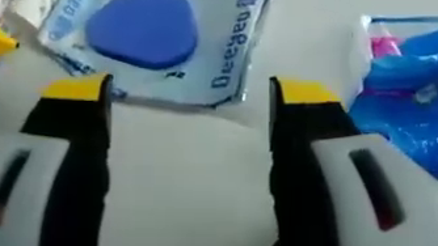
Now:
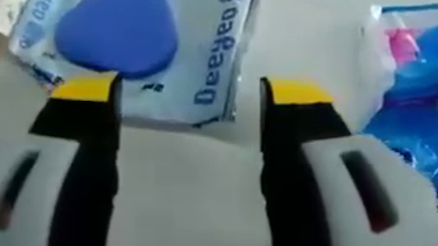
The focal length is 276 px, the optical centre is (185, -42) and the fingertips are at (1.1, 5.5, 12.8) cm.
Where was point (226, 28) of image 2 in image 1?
[240, 27]
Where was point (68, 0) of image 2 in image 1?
out of view
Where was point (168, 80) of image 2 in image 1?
[189, 69]
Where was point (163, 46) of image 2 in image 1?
[184, 42]
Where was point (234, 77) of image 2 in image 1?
[245, 66]
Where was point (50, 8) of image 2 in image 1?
[80, 6]
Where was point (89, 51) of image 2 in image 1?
[117, 45]
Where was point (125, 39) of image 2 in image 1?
[150, 35]
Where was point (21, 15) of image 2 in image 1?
[52, 10]
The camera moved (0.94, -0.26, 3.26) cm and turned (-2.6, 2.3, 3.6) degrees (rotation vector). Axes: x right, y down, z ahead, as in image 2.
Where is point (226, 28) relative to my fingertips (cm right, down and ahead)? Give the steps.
Same point in image 1: (240, 27)
Lens distortion: too large to triangulate
Estimated depth ≈ 14.6 cm
Right of the camera = (x - centre x) * depth / focal length = (226 - 185) * 14.6 / 276 = 2.2 cm
Down from the camera = (y - centre y) * depth / focal length = (28 - (-42)) * 14.6 / 276 = 3.7 cm
Offset = (right, down, depth) - fingertips = (2.2, 3.7, 14.6) - (1.1, 5.5, 12.8) = (1.1, -1.8, 1.8) cm
Between the fingers? no
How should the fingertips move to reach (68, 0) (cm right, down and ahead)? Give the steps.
Same point in image 1: out of view, so can't triangulate
Estimated depth ≈ 23.6 cm
Right of the camera ≈ -10.8 cm
Down from the camera ≈ 3.9 cm
Offset = (right, down, depth) - fingertips = (-10.8, 3.9, 23.6) - (1.1, 5.5, 12.8) = (-11.9, -1.6, 10.8) cm
Between the fingers? no
